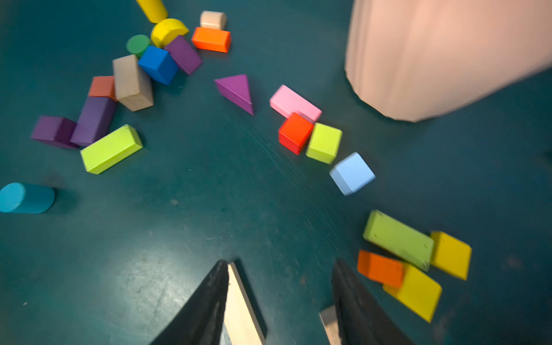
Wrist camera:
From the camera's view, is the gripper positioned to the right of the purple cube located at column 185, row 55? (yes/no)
yes
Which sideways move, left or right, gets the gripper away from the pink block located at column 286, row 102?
left
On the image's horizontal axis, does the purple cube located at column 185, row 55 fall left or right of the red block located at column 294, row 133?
left
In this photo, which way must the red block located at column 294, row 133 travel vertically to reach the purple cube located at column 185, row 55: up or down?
up
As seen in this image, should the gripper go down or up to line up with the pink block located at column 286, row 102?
up
